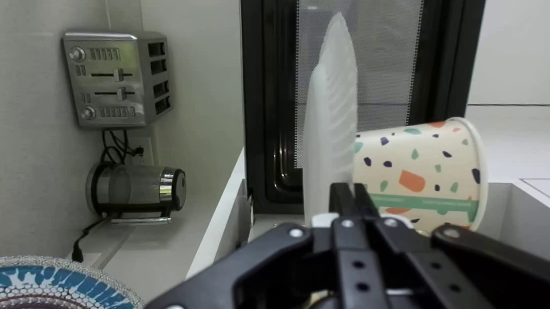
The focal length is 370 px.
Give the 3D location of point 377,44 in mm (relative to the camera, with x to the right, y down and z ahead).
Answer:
(119, -127, 429)

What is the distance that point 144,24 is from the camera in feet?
3.879

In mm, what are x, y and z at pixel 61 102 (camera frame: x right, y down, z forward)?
(-531, -130, 926)

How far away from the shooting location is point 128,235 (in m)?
1.065

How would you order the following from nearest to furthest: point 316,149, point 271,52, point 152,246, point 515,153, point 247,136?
point 316,149 → point 271,52 → point 247,136 → point 515,153 → point 152,246

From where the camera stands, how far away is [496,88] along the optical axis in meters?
0.894

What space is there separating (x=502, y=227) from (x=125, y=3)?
116.8cm

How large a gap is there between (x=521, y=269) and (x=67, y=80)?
1.065 m

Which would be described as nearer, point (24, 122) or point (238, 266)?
point (238, 266)

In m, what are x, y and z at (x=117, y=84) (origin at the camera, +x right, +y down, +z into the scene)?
(-0.400, -0.178, 0.945)

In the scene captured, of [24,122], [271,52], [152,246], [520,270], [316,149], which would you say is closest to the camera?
[520,270]

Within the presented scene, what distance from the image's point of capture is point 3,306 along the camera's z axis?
0.607 meters

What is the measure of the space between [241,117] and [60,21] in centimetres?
56.5

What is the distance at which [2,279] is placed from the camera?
25.43 inches

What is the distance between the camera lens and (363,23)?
16.62 inches

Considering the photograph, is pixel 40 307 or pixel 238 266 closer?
pixel 238 266

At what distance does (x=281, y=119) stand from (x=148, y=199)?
28.10 inches

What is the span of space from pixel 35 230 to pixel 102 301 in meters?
0.269

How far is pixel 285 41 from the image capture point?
42.2 centimetres

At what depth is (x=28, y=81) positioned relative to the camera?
815 mm

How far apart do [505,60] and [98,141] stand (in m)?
1.106

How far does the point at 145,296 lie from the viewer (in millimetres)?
842
